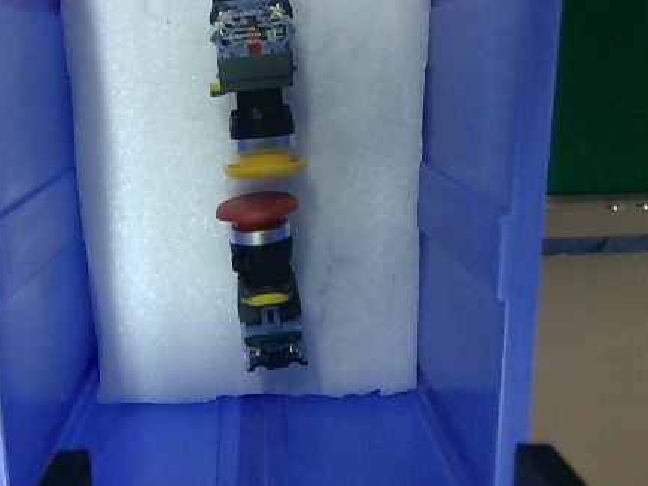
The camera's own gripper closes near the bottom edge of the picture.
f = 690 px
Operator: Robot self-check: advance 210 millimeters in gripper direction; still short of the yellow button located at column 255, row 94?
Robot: Nope.
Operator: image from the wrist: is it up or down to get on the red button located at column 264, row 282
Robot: Up.
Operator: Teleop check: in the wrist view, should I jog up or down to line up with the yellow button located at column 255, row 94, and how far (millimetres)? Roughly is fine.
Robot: 94 millimeters up.
